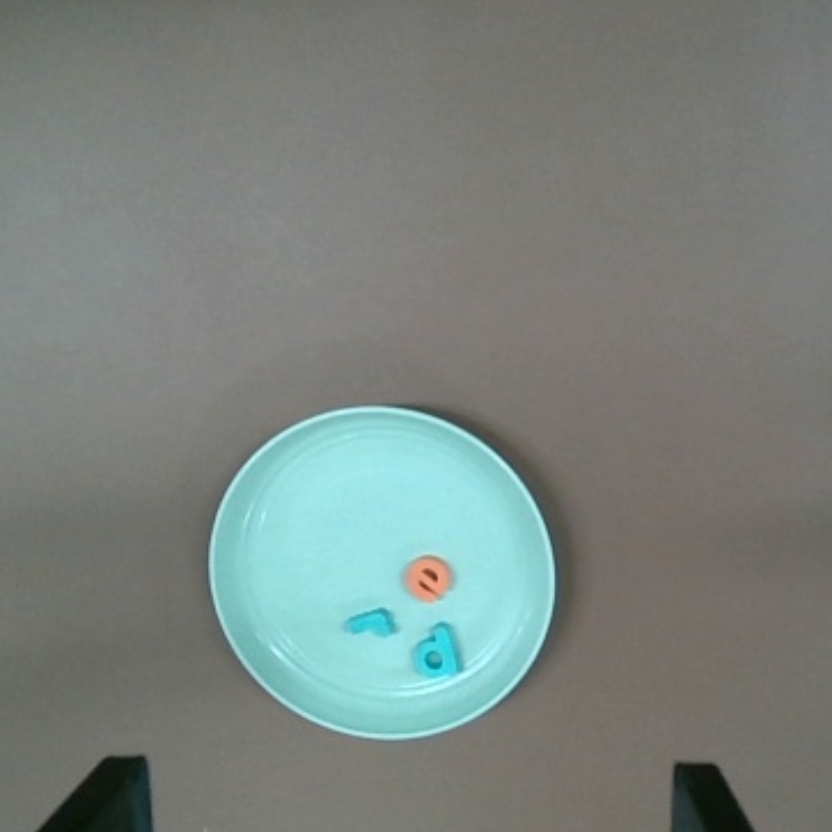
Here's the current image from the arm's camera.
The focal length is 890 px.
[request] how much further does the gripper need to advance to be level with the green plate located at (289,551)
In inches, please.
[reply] 14.2 in
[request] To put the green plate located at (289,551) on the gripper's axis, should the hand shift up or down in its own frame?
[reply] down
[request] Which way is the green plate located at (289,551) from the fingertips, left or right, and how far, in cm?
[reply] 9.7 cm left
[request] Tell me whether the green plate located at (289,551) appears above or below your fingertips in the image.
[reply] above
